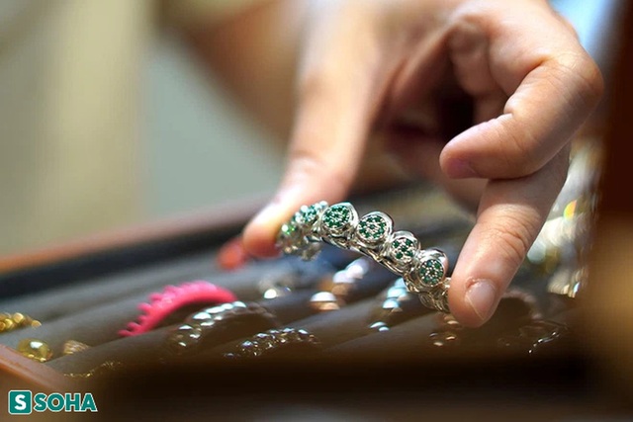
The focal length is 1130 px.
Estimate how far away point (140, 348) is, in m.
0.294
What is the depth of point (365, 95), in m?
0.376
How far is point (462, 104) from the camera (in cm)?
37.9
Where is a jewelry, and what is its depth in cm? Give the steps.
Position in the image: (370, 245)
Endpoints: (293, 215), (449, 279)
Size in the image = sqrt((449 - 293)^2 + (279 - 215)^2) = 169 px
Actual size ≈ 4.6 cm
Depth = focal length * actual size / size in the image = 1130 * 4.6 / 169 = 30.8 cm
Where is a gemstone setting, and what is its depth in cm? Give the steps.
Position in the image: (402, 249)
Endpoints: (398, 268), (406, 231)
Size in the image = sqrt((406 - 398)^2 + (268 - 231)^2) = 38 px
Actual size ≈ 1.0 cm
Depth = focal length * actual size / size in the image = 1130 * 1.0 / 38 = 29.7 cm
